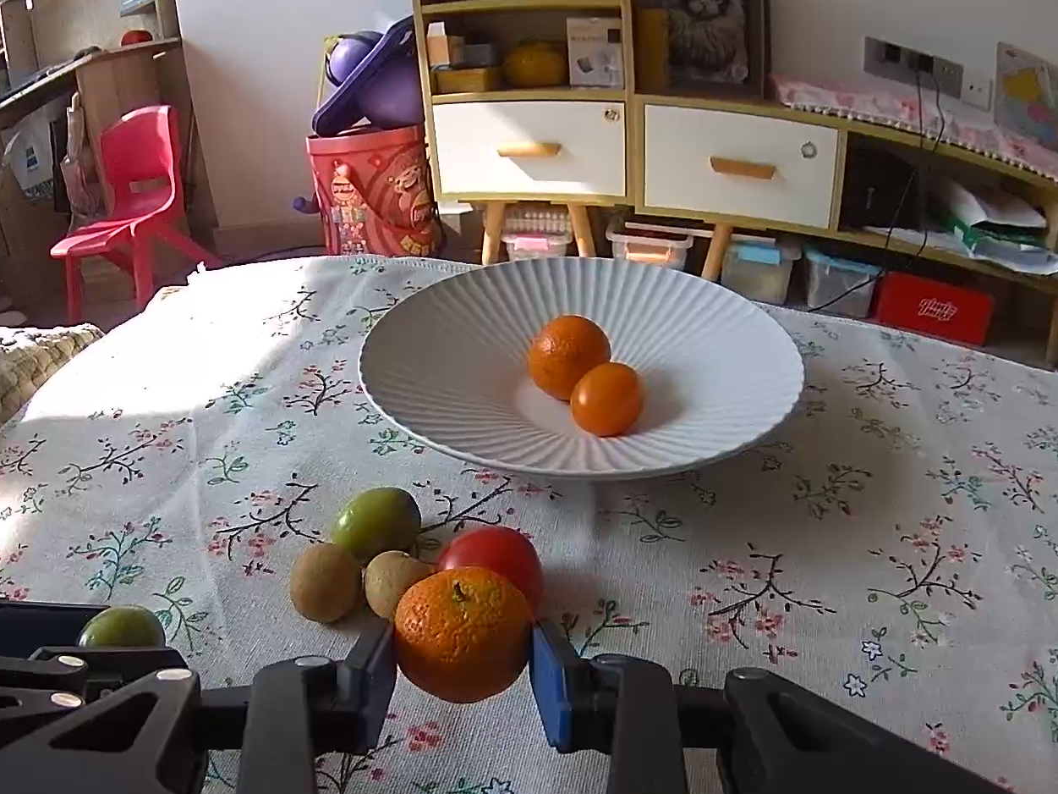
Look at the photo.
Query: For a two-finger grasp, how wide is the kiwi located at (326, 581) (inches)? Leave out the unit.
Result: 1.0
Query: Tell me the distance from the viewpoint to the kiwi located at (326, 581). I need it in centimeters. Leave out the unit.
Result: 21.5
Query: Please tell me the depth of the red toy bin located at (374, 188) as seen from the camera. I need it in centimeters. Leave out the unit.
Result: 117.3
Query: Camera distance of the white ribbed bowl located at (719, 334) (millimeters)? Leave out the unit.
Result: 306
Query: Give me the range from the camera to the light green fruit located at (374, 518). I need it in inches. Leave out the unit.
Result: 9.1
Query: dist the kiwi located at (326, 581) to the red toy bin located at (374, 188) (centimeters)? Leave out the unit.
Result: 115.9
